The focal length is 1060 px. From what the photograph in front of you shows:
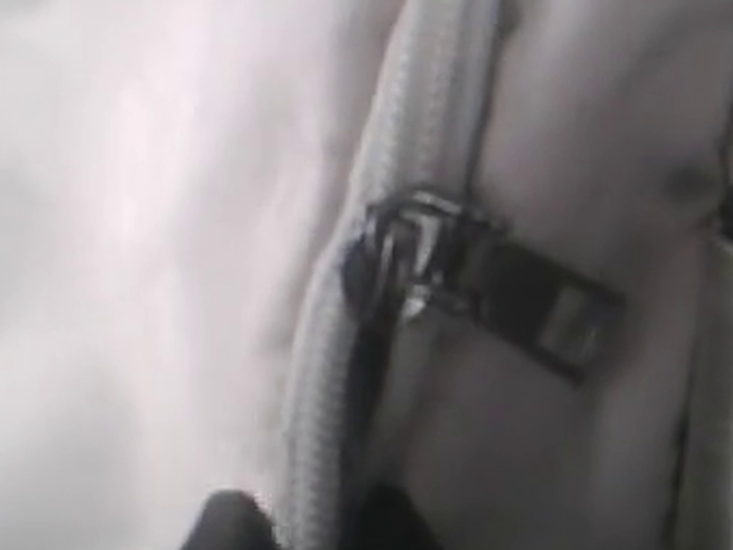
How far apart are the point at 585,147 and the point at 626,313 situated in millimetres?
20

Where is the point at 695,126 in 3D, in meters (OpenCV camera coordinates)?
(0.037, -0.017, 0.125)

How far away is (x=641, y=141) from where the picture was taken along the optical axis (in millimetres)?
123

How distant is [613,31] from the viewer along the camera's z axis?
4.61 inches

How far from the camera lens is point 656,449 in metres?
0.127

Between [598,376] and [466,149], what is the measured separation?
0.031 metres

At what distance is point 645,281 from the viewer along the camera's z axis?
126mm

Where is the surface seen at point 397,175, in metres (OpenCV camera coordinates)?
(0.003, -0.011, 0.115)

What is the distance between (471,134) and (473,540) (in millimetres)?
46

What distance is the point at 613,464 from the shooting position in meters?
0.126

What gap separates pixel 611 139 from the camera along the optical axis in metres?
0.121

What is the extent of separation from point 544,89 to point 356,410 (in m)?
0.040

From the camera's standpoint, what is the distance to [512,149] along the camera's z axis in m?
0.117

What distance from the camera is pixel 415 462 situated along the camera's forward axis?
0.117 m

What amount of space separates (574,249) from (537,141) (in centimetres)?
1.3

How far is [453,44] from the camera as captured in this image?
0.376 ft

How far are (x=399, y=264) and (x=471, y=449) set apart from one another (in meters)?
0.023

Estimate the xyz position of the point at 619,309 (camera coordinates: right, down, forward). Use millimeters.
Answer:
(29, 4, 123)
